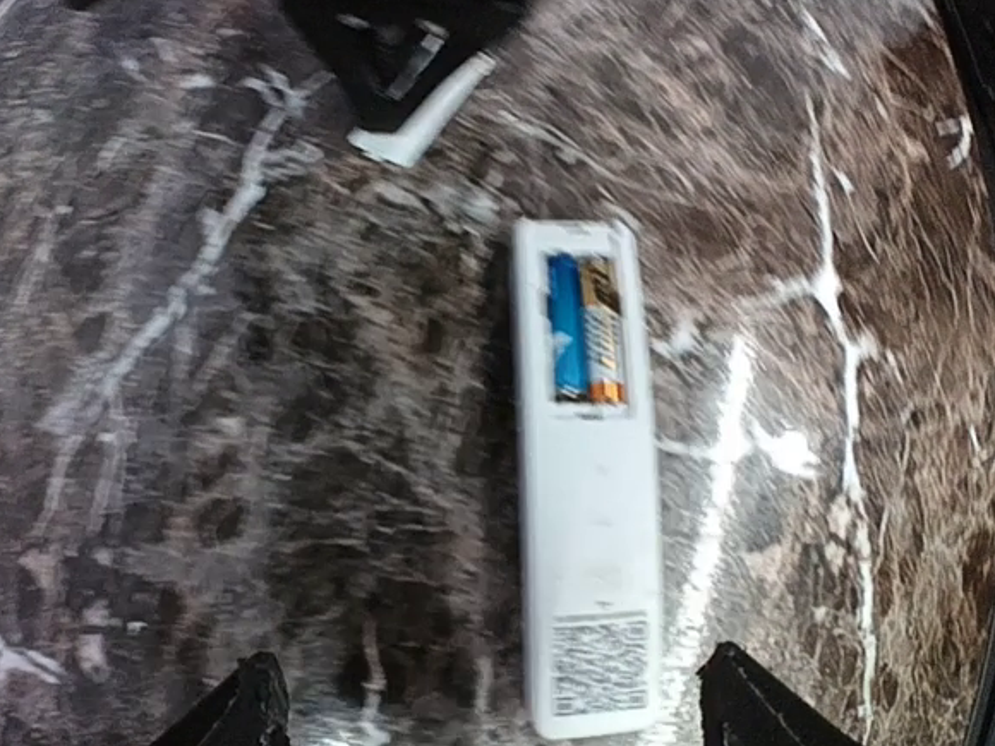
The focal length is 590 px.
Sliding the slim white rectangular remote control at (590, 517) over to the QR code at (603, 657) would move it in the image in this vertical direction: down.
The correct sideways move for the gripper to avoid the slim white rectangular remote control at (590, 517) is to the left.
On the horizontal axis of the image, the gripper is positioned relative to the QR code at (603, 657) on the left.
